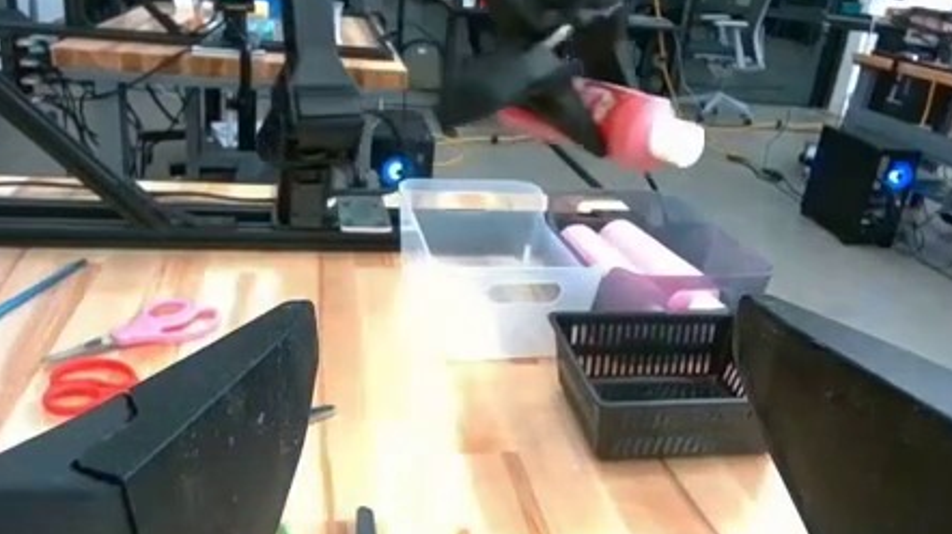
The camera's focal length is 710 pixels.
Input: How far in front of the end effector tip, along its axis, is the pink bottle at x=655, y=138?
Output: approximately 35 centimeters
Input: Work out how far left or right the pink bottle at x=655, y=138 is from the claw.
Output: right: 10 centimeters
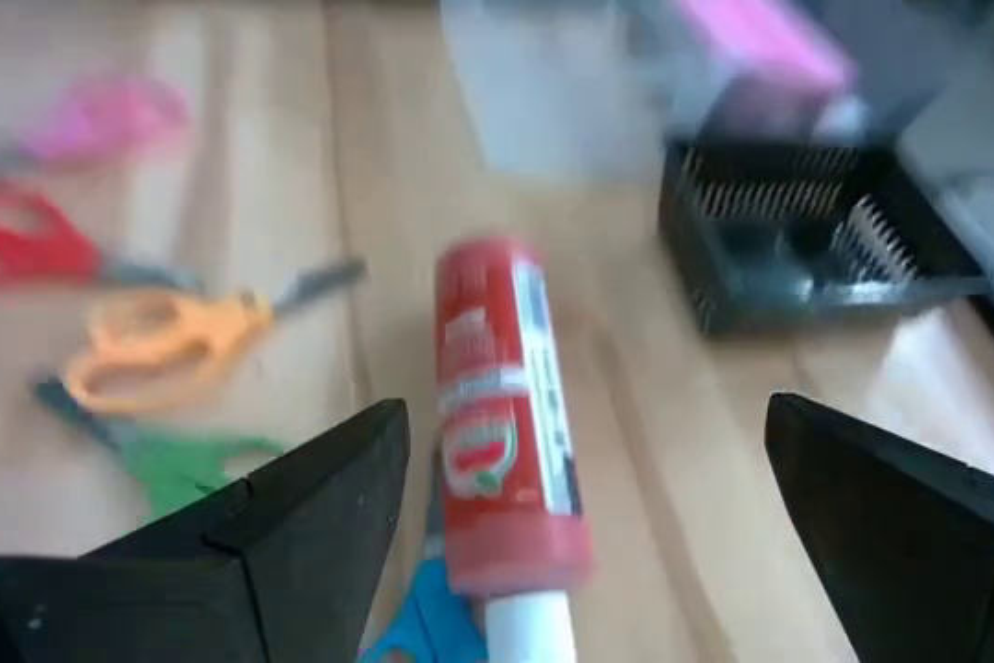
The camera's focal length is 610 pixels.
Input: How far in front of the end effector tip, along its axis, is the pink bottle at x=518, y=533?
Output: approximately 6 centimeters
Input: Work out how far left or right the pink bottle at x=518, y=533 is from the claw.
Output: left: 2 centimeters
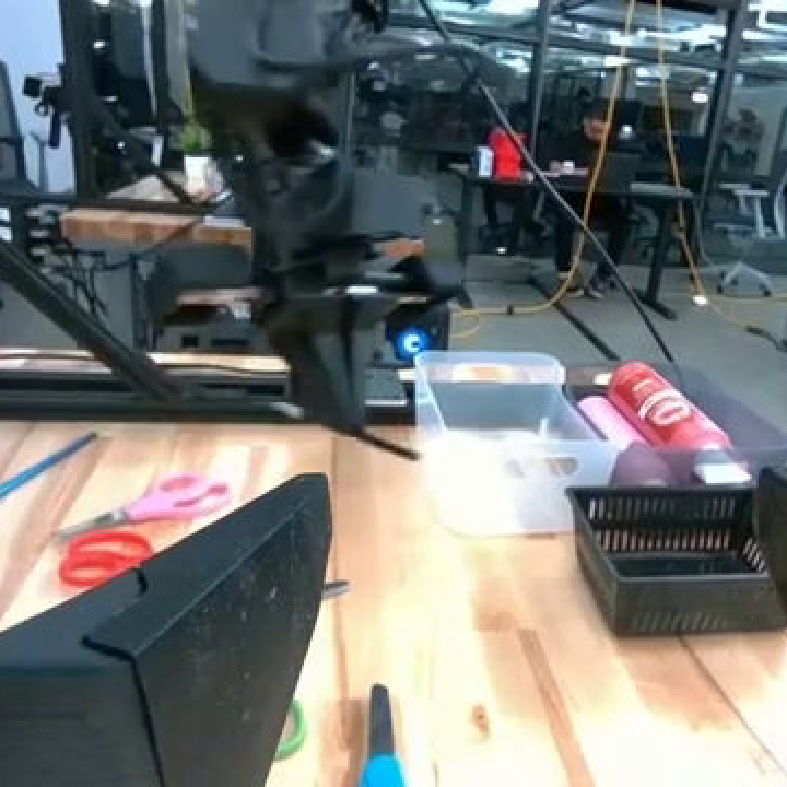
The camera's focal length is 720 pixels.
Input: How far in front of the end effector tip, along its axis, is the black tray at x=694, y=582?
Output: approximately 26 centimeters
Input: Work out how far left or right the black tray is from the claw.
Output: right: 11 centimeters
